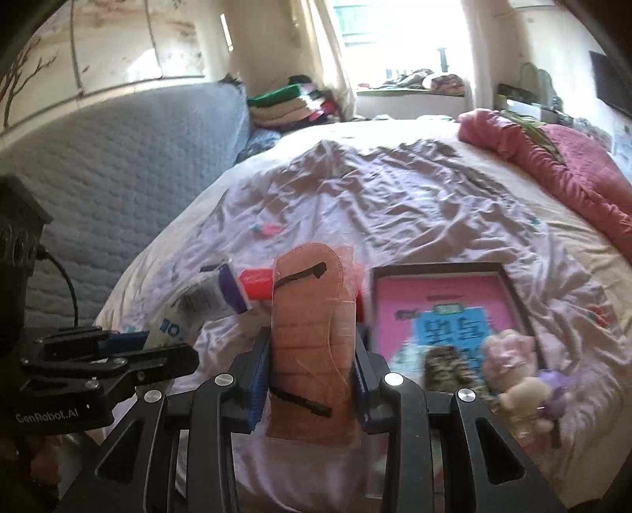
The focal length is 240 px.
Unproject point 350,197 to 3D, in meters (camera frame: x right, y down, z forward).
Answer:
(0.099, -0.181, 0.589)

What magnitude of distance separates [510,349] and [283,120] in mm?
1934

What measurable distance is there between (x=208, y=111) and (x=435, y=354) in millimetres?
1454

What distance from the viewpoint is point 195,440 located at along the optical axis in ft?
0.162

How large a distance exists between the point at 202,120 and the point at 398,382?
1.370m

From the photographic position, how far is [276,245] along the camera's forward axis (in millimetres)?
524

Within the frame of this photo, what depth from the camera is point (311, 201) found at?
0.622 metres

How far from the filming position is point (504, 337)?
19.0cm

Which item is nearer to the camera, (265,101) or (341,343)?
(341,343)

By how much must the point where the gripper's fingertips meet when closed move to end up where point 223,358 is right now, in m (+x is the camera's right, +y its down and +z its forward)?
(-0.128, 0.090, 0.189)

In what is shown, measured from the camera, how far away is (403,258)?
38.4 cm

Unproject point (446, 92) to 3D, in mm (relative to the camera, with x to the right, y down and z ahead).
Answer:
(1603, -2106, 1977)

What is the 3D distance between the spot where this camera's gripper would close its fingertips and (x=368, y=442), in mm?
170

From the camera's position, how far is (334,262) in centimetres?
10.7

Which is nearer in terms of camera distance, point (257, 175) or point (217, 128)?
point (257, 175)

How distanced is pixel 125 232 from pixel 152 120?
1.638 ft

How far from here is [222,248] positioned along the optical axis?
54.1 centimetres

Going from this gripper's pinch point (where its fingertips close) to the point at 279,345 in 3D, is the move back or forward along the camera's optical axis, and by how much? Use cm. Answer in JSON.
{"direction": "back", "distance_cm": 2.8}

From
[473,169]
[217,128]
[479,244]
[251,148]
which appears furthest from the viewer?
[251,148]

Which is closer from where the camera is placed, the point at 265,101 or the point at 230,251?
the point at 230,251

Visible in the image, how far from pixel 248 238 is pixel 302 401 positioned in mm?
498

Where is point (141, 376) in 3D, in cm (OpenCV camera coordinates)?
(-8.5, 5.3, 9.2)

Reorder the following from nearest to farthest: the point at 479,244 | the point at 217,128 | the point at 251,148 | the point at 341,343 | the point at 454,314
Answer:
the point at 341,343
the point at 454,314
the point at 479,244
the point at 217,128
the point at 251,148

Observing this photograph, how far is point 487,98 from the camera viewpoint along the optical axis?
174.7 cm

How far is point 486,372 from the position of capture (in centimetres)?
18.7

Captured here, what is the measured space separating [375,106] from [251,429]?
3066 millimetres

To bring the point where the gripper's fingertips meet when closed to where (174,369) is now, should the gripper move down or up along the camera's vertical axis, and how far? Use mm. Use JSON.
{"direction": "down", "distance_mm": 19}
